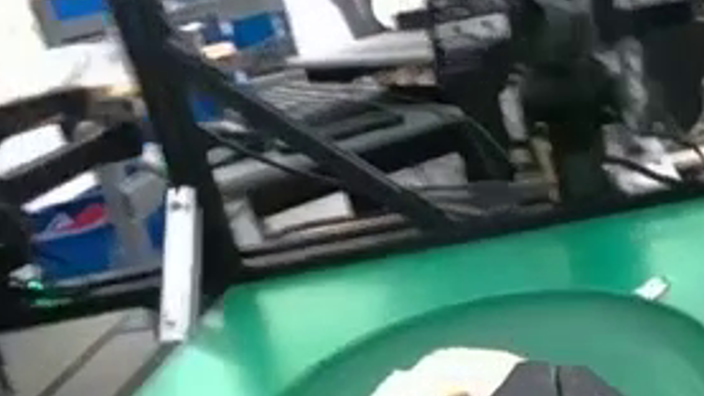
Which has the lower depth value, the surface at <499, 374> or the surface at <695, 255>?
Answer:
The surface at <499, 374>.
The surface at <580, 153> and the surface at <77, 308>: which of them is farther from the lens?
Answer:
The surface at <77, 308>.
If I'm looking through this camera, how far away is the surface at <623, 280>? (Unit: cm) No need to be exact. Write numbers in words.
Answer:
Fifty-nine centimetres.
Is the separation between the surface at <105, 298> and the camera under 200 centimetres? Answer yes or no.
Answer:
Yes.
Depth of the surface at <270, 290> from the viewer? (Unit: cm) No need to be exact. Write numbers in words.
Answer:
Eighty centimetres.
